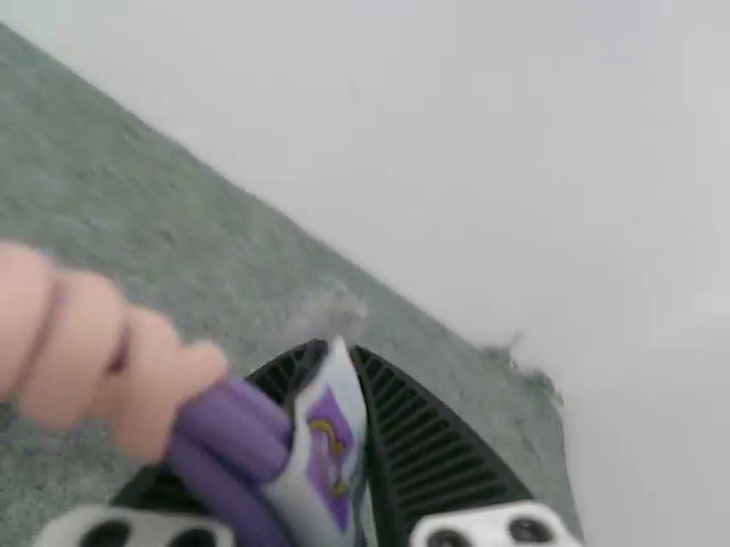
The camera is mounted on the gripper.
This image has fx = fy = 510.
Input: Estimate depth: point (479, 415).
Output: approx. 0.514 m
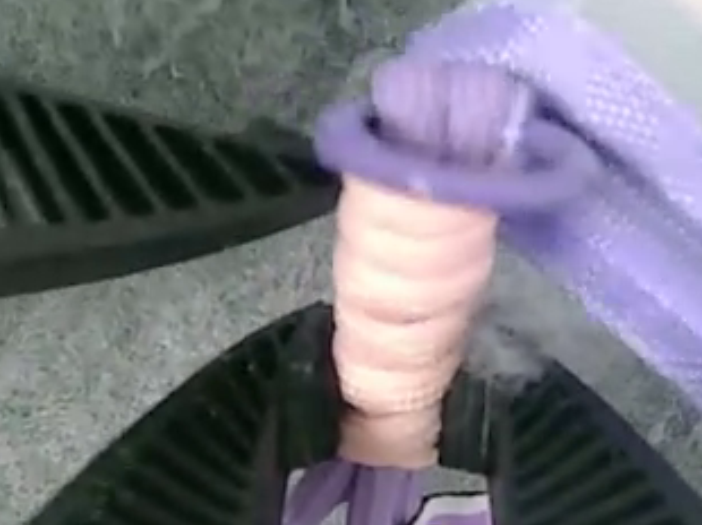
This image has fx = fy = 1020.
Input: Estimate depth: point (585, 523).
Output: approx. 0.095 m
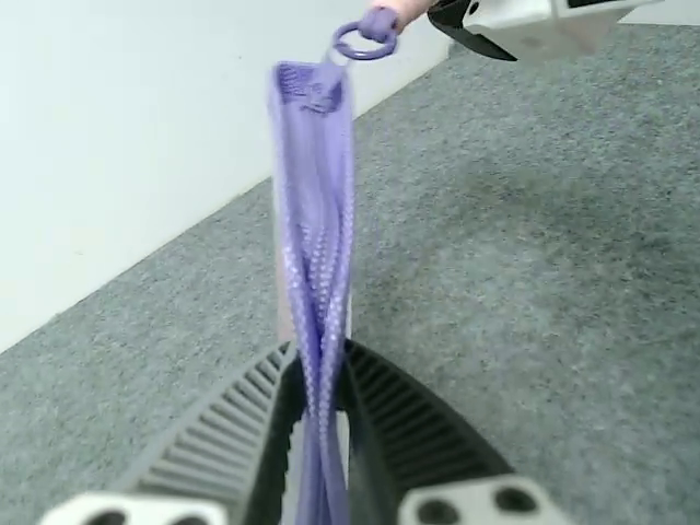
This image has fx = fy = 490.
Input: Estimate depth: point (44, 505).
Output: approx. 0.317 m
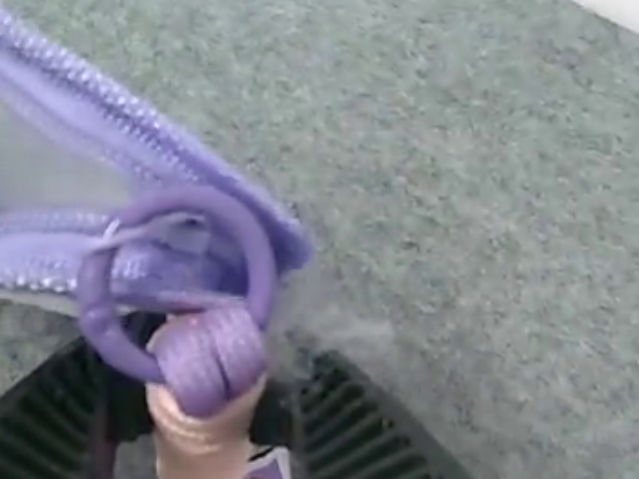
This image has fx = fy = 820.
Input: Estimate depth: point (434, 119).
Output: approx. 0.387 m
